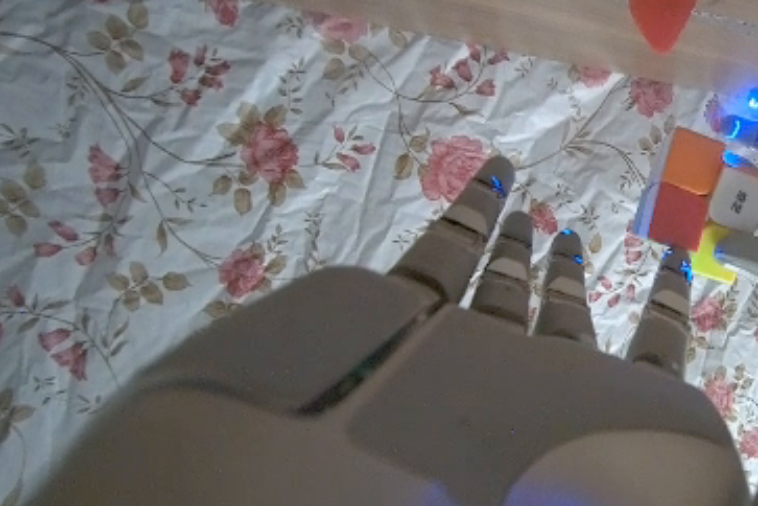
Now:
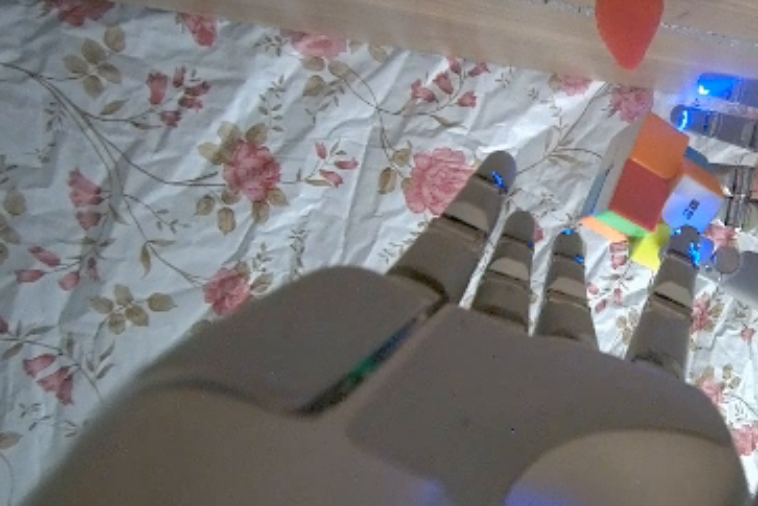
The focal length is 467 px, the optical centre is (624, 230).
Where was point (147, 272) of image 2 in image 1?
[163, 251]
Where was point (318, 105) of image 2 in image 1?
[337, 88]
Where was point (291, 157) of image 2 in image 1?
[308, 140]
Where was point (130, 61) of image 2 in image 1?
[153, 38]
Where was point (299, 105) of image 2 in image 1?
[318, 88]
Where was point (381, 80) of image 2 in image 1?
[400, 65]
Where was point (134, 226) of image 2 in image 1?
[152, 204]
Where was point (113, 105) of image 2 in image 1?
[134, 82]
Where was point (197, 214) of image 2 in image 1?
[214, 193]
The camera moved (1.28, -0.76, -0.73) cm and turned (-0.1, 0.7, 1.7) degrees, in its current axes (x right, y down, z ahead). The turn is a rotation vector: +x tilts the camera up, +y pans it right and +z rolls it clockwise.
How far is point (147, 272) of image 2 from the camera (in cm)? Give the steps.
In image 1: (163, 251)
Lens distortion: small
Corrected for the turn = (163, 251) rotated by (0.1, -0.7, -1.7) degrees = (152, 264)
Disparity in y = 264 - 272 = -8 px, too small to triangulate
Depth ≈ 49.7 cm
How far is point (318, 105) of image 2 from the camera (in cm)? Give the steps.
In image 1: (337, 88)
Lens distortion: small, but non-square pixels can throw off triangulation
Depth ≈ 52.3 cm
